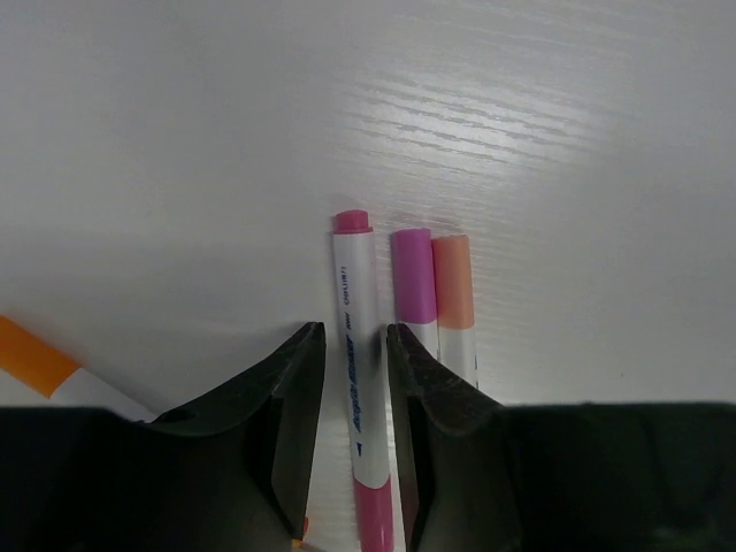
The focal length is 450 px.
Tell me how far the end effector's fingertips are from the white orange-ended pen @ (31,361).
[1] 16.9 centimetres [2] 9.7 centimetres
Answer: 2
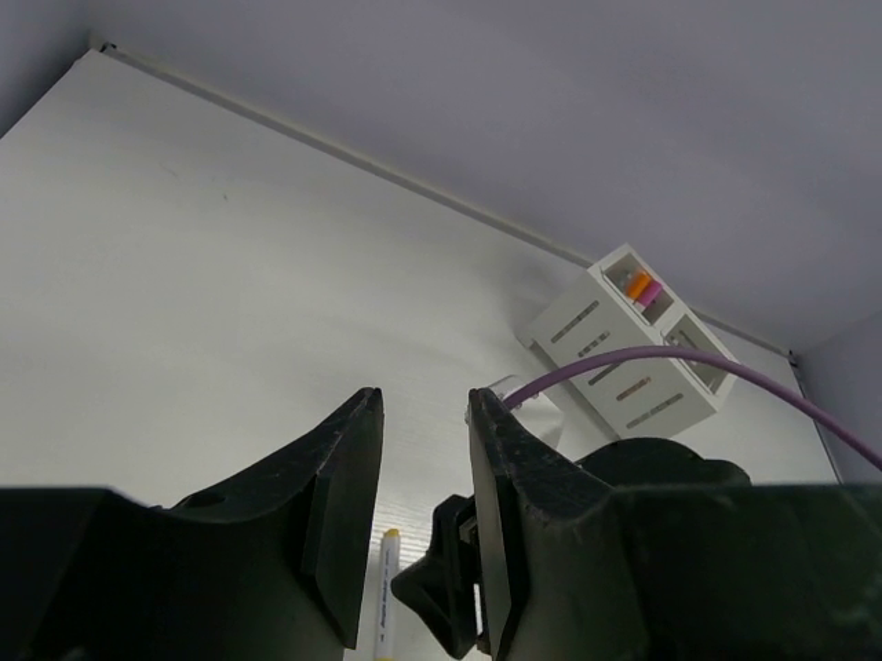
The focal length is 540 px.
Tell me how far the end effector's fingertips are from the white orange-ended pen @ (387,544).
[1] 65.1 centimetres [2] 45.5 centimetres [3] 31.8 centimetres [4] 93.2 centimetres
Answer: 3
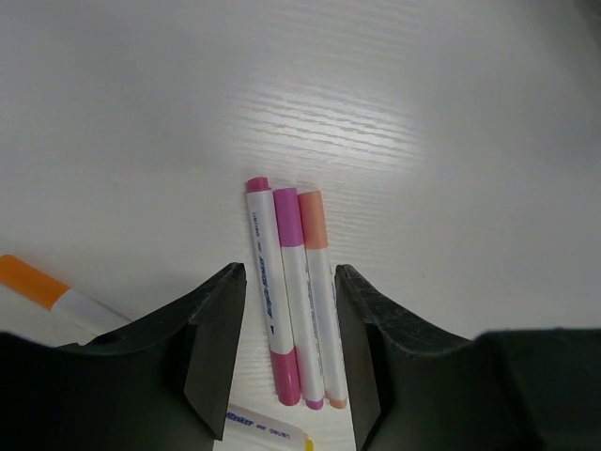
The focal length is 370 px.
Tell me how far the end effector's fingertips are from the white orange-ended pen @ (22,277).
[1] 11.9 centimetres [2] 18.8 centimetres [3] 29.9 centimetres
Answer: 1
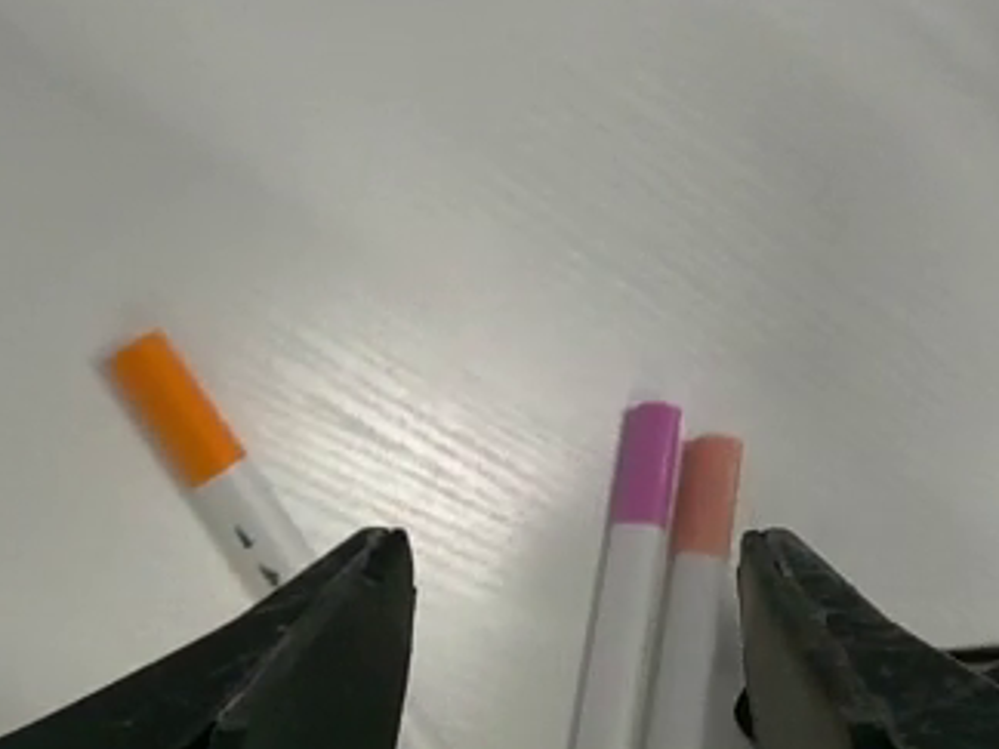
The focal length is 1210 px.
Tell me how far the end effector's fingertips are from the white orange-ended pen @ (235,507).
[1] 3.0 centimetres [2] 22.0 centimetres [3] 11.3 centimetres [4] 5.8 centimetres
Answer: 3
